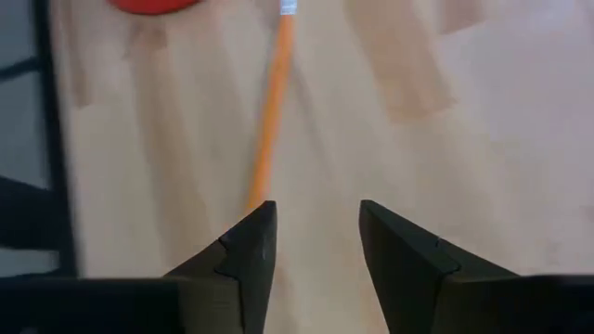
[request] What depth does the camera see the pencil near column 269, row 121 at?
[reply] Its depth is about 20.3 cm.
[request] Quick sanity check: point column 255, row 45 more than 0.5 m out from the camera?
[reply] No
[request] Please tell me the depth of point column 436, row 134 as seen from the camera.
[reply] Depth: 18.9 cm.
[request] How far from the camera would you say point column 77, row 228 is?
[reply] I'd estimate 20.3 cm.
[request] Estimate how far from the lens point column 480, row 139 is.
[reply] That's 18.5 cm.
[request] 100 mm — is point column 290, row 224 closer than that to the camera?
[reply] No
